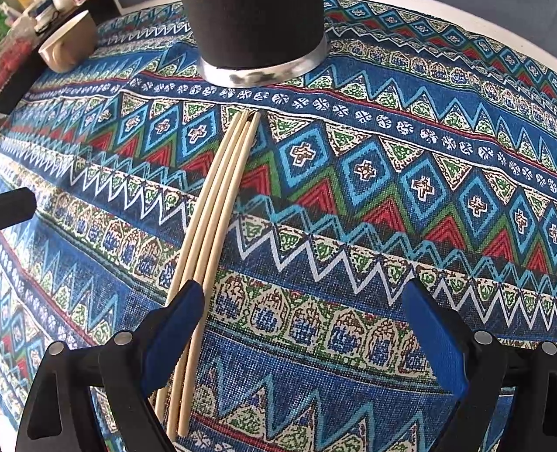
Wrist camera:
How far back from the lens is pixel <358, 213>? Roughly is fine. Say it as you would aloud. thirteen centimetres
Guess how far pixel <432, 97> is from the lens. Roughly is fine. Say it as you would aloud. sixteen centimetres
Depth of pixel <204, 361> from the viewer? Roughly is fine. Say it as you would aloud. twelve centimetres
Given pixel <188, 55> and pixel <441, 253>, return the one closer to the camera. pixel <441, 253>
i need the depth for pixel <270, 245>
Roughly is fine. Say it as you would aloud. thirteen centimetres
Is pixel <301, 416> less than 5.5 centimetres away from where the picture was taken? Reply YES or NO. NO
